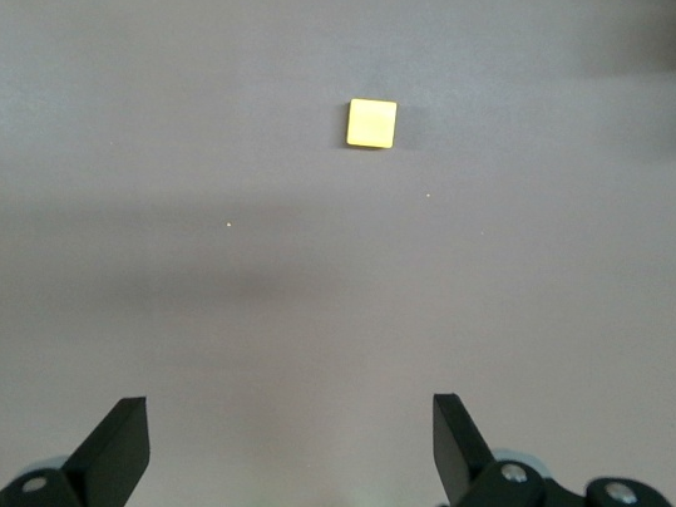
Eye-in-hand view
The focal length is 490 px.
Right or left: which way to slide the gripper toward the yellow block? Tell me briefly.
Looks like right.

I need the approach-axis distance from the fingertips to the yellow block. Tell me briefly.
Looks like 40.4 cm.

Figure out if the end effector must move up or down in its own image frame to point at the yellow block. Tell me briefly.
In the picture, up.

